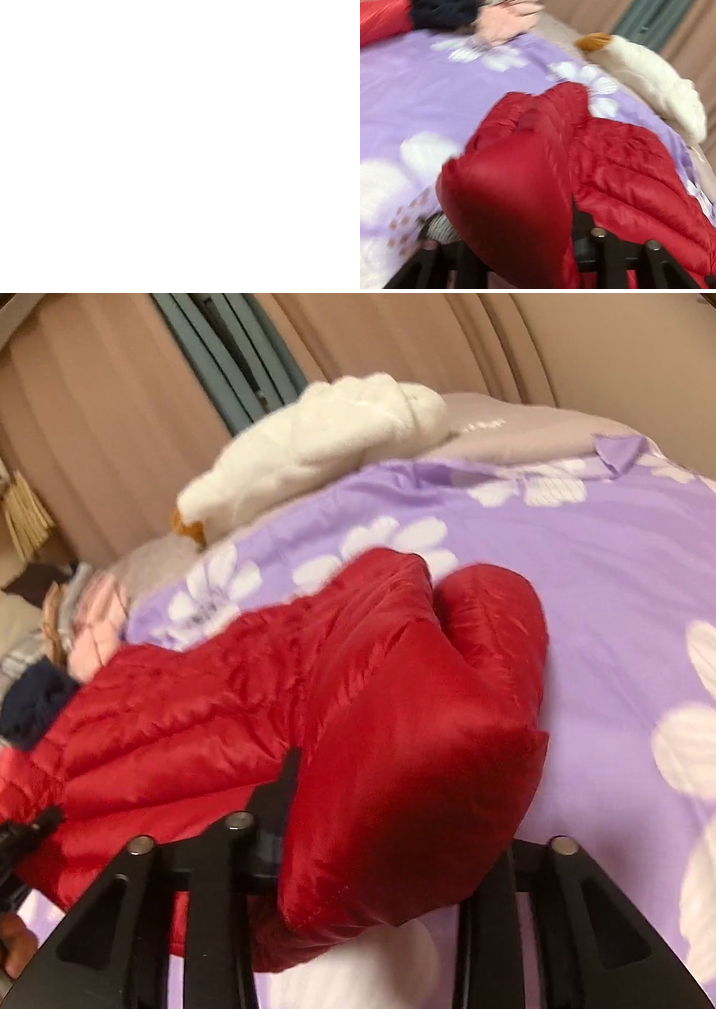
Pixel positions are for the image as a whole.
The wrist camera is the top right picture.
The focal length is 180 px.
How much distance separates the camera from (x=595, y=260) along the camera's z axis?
0.068 m

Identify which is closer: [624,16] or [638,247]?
[638,247]

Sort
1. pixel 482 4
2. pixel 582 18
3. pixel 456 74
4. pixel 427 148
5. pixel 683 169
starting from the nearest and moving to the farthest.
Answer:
pixel 427 148 → pixel 456 74 → pixel 482 4 → pixel 683 169 → pixel 582 18

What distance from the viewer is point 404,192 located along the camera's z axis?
0.140m

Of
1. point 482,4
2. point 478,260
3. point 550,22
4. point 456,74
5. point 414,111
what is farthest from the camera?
point 550,22

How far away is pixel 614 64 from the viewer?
22.69 inches

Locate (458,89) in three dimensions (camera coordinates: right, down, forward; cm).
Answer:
(-13.2, -9.2, 28.0)

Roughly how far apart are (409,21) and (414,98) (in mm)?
298

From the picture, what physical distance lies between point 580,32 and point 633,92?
84.8 cm

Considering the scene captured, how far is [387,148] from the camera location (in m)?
0.157

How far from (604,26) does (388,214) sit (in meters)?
1.406

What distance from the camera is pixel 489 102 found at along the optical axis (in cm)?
29.4

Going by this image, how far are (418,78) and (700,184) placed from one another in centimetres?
88.2

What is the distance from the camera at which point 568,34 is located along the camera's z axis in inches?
33.28

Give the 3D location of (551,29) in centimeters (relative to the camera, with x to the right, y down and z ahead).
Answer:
(5.9, -52.1, 73.0)

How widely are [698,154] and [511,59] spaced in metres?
0.833

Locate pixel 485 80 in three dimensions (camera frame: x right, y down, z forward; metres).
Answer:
(-0.100, -0.123, 0.334)

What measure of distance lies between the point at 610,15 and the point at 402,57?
1.254 metres

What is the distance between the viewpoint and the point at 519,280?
60 millimetres

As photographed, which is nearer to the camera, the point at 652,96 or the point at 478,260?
the point at 478,260

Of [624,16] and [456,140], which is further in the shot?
[624,16]

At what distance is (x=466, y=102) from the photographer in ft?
0.879

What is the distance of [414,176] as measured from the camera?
156 mm
